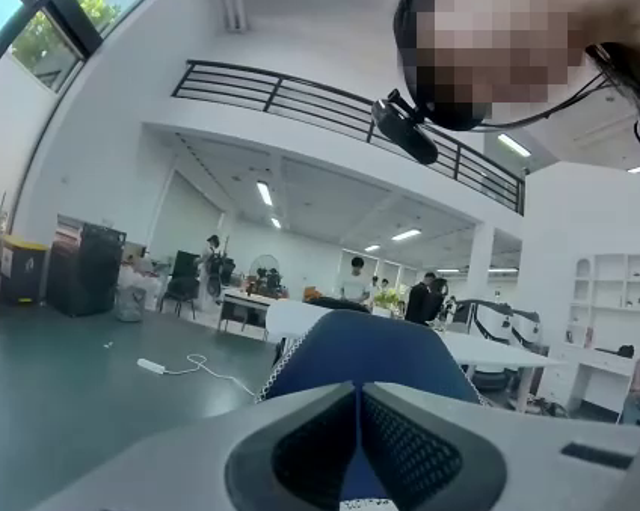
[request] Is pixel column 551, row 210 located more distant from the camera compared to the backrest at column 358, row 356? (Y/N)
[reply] Y
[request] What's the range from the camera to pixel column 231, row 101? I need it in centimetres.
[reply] Around 290.8 centimetres.
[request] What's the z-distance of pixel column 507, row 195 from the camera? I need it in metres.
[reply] That's 3.354 metres.
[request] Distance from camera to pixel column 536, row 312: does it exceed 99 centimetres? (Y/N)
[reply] Y
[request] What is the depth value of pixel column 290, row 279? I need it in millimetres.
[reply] It's roughly 7425 millimetres from the lens.
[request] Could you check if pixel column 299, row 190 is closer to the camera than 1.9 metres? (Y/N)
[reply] N
